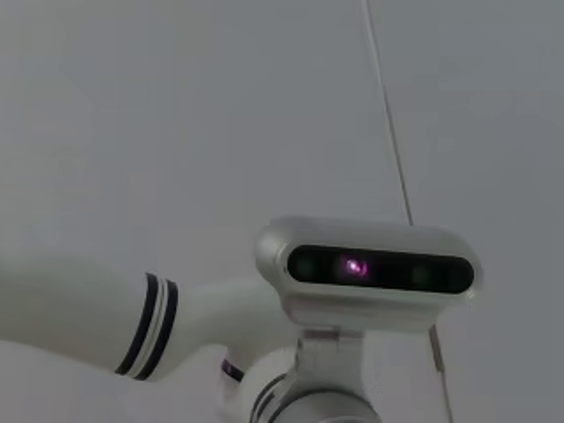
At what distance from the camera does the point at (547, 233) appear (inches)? Estimated at 33 inches.
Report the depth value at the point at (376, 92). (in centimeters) Roughly 83 centimeters.
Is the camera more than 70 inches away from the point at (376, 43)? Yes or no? no
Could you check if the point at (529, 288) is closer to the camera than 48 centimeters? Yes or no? no
